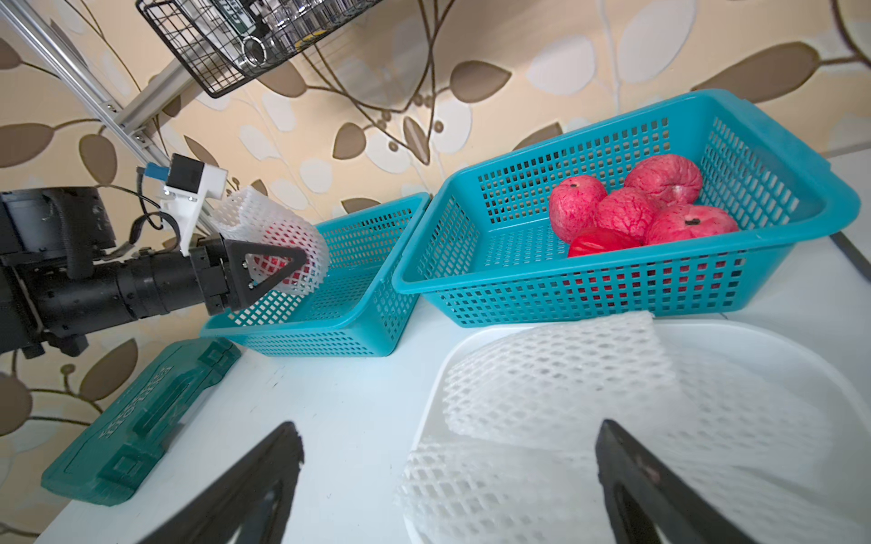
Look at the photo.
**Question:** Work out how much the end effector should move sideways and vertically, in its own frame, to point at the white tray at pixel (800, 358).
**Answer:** Shift 198 mm right and 30 mm down.

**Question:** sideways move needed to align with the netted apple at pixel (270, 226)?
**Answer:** 182 mm left or so.

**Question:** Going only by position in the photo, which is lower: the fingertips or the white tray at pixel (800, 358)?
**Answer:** In the photo, the fingertips appear lower than the white tray at pixel (800, 358).

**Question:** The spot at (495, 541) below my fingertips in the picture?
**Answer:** Yes.

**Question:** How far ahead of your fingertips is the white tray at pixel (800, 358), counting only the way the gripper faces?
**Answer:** 69 mm forward.

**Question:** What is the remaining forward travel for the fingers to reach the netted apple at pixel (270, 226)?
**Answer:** 239 mm forward.

